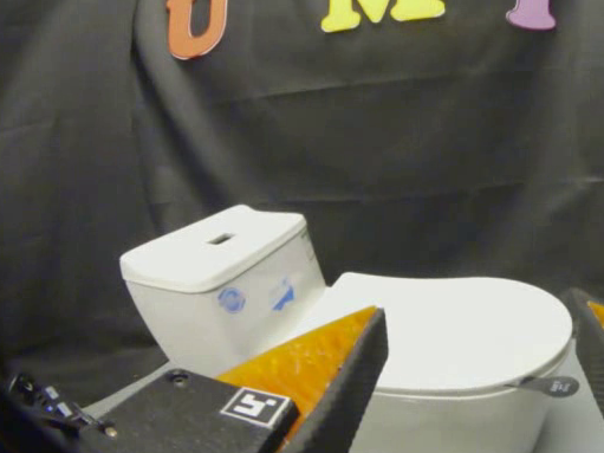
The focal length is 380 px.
If you stretched a string from the surface at <408, 227> straight to the toilet lid at <459, 328>, how long would it be (cm)? Number only.
72.3
If you stretched a string from the black cloth wall at <429, 121> straight to the tank at <222, 286>, how long would it be (cm)? Number only.
87.3
If you stretched a string from the surface at <597, 235> straight to the surface at <313, 45>, how long would it be (cm)? Number only.
118.9
If you stretched a string from the surface at <298, 292> straight to the surface at <193, 49>, how long would it be (cm)? Number only.
121.1
If you stretched a string from the surface at <422, 170> straight to the surface at <597, 200>, how long would it be (cm)? Number only.
57.7
i need the depth for the black cloth wall at <429, 121>
Give it in cm. Number only.
107.9
